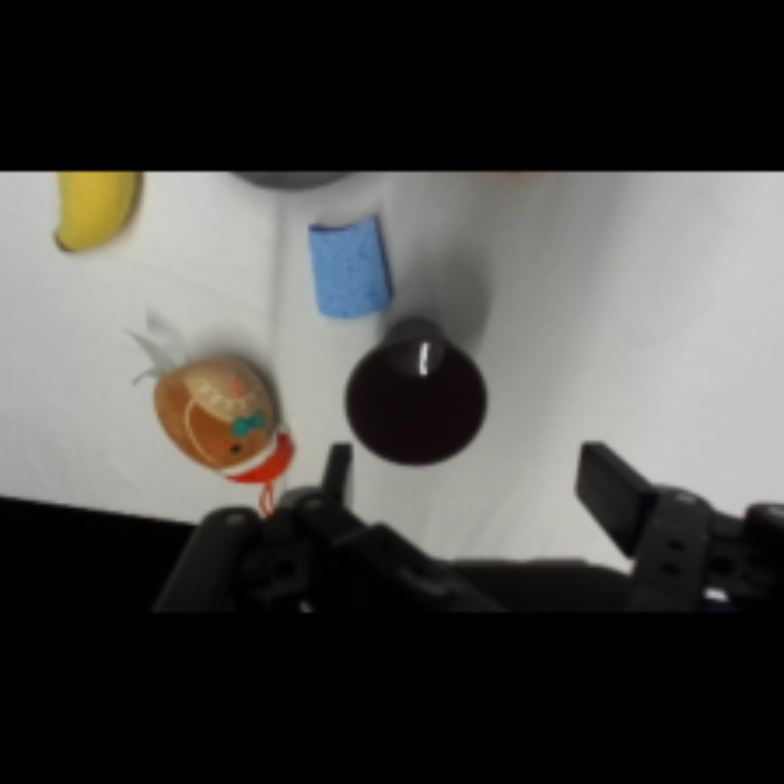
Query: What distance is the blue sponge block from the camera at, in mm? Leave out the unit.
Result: 337
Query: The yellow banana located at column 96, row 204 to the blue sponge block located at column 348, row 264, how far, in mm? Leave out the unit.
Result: 203
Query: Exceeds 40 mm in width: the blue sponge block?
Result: yes
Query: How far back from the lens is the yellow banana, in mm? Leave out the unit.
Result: 333
